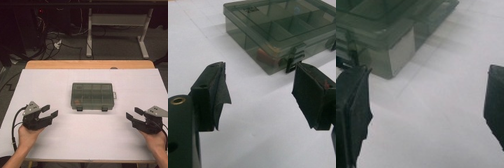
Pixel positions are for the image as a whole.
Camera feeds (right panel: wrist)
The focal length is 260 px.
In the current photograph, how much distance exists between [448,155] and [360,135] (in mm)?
86

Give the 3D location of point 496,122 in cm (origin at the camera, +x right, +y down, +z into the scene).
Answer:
(2.8, 1.4, 9.7)

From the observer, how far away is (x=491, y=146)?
162 mm

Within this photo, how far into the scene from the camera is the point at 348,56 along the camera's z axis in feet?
0.631

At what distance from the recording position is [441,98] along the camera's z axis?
191mm

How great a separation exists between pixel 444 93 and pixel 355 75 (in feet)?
0.362

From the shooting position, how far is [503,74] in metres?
0.094

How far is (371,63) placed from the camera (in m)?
0.201

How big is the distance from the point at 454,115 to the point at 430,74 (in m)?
0.044

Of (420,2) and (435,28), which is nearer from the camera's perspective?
(420,2)

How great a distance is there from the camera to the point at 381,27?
0.175 m

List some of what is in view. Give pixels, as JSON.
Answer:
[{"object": "box", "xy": [353, 2]}]

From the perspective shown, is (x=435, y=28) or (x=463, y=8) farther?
(x=463, y=8)

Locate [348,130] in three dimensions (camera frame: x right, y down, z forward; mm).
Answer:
(-21, 14, 75)

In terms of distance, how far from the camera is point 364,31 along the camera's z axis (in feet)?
0.573

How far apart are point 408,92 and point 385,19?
0.187 feet

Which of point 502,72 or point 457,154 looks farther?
point 457,154

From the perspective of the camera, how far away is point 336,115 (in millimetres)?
71
